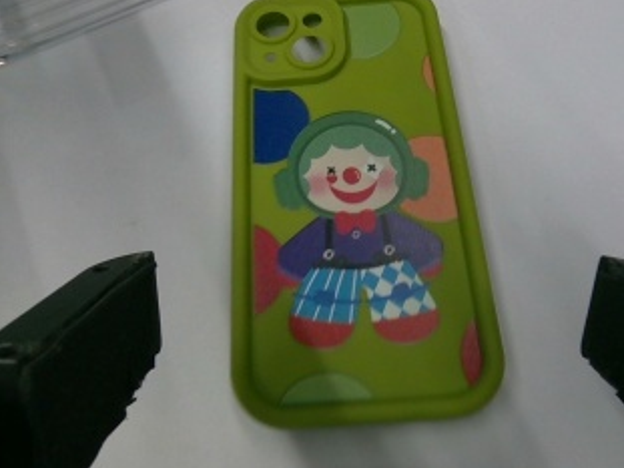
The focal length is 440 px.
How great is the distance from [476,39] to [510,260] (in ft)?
0.29

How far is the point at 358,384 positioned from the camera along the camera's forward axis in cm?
11.8

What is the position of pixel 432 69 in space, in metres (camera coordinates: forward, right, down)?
(0.150, 0.042, -0.057)

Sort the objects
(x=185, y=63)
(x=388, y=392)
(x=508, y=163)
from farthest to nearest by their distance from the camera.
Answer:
1. (x=185, y=63)
2. (x=508, y=163)
3. (x=388, y=392)

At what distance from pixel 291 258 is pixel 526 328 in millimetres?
74

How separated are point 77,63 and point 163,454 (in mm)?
150

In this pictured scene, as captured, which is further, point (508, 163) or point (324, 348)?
point (508, 163)

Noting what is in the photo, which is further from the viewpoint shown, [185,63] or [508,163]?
[185,63]

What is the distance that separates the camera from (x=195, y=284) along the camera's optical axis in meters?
0.14

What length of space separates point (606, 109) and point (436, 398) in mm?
121

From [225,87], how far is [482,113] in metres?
0.10

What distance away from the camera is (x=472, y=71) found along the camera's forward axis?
0.16m

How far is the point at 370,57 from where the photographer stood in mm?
155

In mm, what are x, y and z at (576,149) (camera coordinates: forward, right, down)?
(148, 93, -29)

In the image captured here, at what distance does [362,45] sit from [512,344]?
4.47 inches

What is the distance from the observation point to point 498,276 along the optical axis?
136 mm

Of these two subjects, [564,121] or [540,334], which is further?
[564,121]

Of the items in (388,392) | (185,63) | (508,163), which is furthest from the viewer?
(185,63)

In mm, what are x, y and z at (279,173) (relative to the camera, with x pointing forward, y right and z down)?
(141, -10, -19)

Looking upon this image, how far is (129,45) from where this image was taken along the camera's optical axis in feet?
0.58

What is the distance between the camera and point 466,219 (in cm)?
13.0

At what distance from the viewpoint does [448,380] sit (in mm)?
116

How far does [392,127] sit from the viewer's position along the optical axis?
0.14 meters
